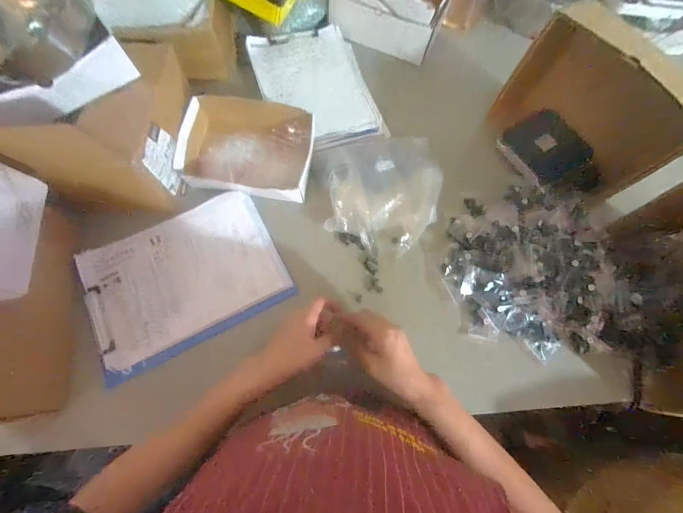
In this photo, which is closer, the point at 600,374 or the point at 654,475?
the point at 654,475

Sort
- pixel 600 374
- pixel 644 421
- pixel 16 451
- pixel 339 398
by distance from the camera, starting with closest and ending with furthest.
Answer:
pixel 339 398 → pixel 16 451 → pixel 644 421 → pixel 600 374

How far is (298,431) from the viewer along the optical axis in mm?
270

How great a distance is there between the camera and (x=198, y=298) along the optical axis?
19.70 inches

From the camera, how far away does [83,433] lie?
1.357 feet

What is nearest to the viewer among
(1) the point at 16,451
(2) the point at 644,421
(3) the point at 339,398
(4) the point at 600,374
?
(3) the point at 339,398

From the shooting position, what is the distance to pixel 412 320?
507 mm

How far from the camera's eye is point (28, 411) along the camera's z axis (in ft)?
1.321

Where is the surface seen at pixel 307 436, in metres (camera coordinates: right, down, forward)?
(-0.030, 0.156, 0.259)

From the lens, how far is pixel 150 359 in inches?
18.14

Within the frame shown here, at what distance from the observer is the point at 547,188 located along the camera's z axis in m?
0.588

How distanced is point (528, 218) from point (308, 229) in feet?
1.289

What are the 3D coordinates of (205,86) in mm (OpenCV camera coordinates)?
(-274, -341, 599)

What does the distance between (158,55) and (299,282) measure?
0.436 meters

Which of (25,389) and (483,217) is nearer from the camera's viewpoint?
(25,389)

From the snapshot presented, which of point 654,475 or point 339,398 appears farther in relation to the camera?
point 654,475

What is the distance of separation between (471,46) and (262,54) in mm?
517

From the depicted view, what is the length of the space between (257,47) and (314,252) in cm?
49.2

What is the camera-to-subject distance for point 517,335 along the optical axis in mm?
494

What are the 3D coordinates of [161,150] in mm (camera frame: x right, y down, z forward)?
(-292, -171, 483)

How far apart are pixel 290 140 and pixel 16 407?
0.565m

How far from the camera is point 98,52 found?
425 mm

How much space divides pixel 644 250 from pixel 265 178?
0.673 meters
